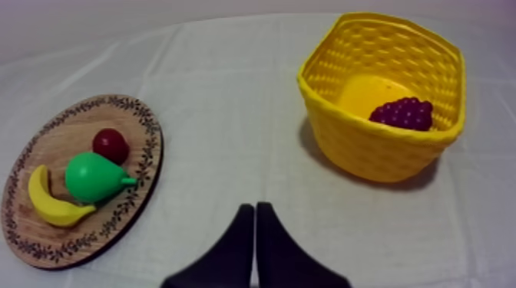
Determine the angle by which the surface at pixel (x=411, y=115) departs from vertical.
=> 82°
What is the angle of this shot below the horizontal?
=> 51°
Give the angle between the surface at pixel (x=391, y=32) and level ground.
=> 79°
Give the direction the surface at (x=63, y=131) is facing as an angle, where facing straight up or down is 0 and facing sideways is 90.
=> 2°
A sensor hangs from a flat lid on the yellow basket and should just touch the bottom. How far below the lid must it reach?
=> 100 mm
